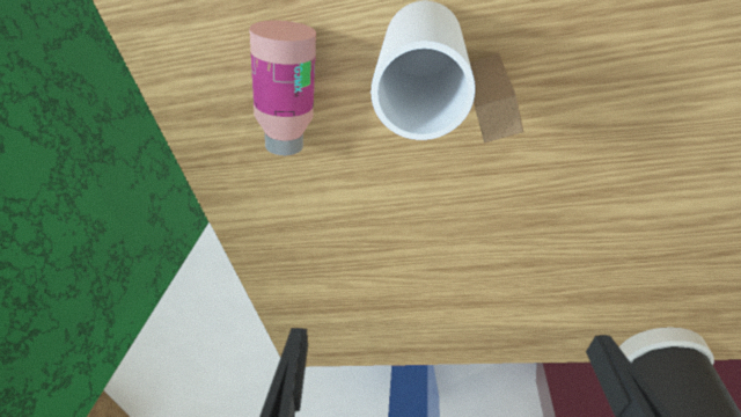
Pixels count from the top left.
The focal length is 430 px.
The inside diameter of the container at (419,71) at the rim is 4.8 cm.
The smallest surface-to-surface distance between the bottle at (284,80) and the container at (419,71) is 4.6 cm.
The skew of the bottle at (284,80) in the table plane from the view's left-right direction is 83 deg.
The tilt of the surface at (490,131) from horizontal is 0 deg.
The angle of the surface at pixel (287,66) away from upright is 68 deg.
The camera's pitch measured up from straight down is 38 deg.
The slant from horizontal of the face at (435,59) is 0 deg.
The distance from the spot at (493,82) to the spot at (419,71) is 6.5 cm.
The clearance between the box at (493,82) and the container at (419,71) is 0.8 cm.
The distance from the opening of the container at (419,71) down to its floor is 9.0 cm.
